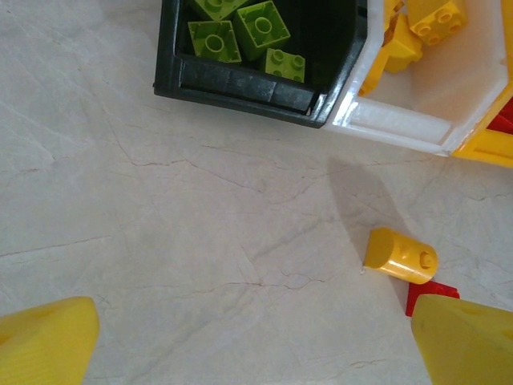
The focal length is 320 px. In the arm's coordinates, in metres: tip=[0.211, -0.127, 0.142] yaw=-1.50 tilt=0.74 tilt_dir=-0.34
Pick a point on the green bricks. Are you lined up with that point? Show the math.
Green bricks: at (260, 24)
Going straight down, the gripper lands at: (188, 284)
Error right in the picture ≈ 0.044 m
Error up in the picture ≈ 0.189 m
Picture right, in the arm's axes = (cos(yaw), sin(yaw)) = (cos(-1.50), sin(-1.50)) = (0.071, -0.997)
Picture up, in the arm's axes = (-sin(yaw), cos(yaw)) = (0.997, 0.071)
Move = error right × picture right + error up × picture up = 0.044 × (0.071, -0.997) + 0.189 × (0.997, 0.071) = (0.192, -0.030) m
Goal = tip + move = (0.211, -0.127) + (0.192, -0.030) = (0.403, -0.157) m
Length of the move = √(0.192² + (-0.030)²) = 0.194 m
Lined up (within 0.02 m)? 0.194 ≥ 0.02, so no
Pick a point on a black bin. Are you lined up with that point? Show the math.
Black bin: at (240, 84)
Going straight down, the gripper lands at: (188, 284)
Error right in the picture ≈ 0.023 m
Error up in the picture ≈ 0.126 m
Picture right, in the arm's axes = (cos(yaw), sin(yaw)) = (cos(-1.50), sin(-1.50)) = (0.071, -0.997)
Picture up, in the arm's axes = (-sin(yaw), cos(yaw)) = (0.997, 0.071)
Move = error right × picture right + error up × picture up = 0.023 × (0.071, -0.997) + 0.126 × (0.997, 0.071) = (0.127, -0.014) m
Goal = tip + move = (0.211, -0.127) + (0.127, -0.014) = (0.338, -0.141) m
Length of the move = √(0.127² + (-0.014)²) = 0.128 m
Lined up (within 0.02 m)? 0.128 ≥ 0.02, so no
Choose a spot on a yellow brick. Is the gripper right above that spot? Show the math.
Yellow brick: at (399, 257)
Going straight down, the gripper lands at: (188, 284)
Error right in the picture ≈ 0.147 m
Error up in the picture ≈ 0.016 m
Picture right, in the arm's axes = (cos(yaw), sin(yaw)) = (cos(-1.50), sin(-1.50)) = (0.071, -0.997)
Picture up, in the arm's axes = (-sin(yaw), cos(yaw)) = (0.997, 0.071)
Move = error right × picture right + error up × picture up = 0.147 × (0.071, -0.997) + 0.016 × (0.997, 0.071) = (0.026, -0.145) m
Goal = tip + move = (0.211, -0.127) + (0.026, -0.145) = (0.237, -0.272) m
Length of the move = √(0.026² + (-0.145)²) = 0.147 m
Lined up (within 0.02 m)? 0.147 ≥ 0.02, so no
